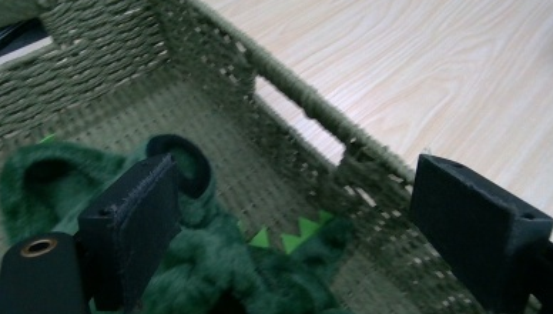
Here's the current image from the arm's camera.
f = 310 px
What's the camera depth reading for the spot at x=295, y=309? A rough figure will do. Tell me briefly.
About 18 cm from the camera.
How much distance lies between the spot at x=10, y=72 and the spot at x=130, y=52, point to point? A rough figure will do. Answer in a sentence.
The distance is about 9 cm.
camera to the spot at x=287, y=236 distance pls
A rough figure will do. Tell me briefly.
Around 24 cm.
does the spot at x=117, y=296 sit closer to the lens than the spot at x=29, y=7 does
Yes
